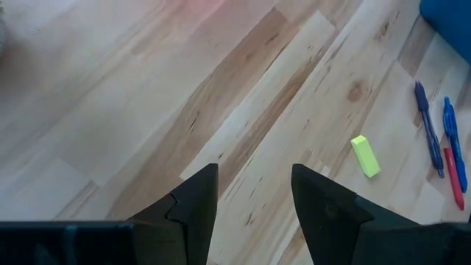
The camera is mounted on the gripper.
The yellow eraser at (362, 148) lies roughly 23.7 centimeters from the fingertips.
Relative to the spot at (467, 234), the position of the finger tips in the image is higher.
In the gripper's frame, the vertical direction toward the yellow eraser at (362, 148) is down.
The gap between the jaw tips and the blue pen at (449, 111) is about 40.4 centimeters.
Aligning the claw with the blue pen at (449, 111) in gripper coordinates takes 31.2 centimeters right and 3.4 centimeters down.
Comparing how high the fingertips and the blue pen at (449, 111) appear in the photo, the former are lower.
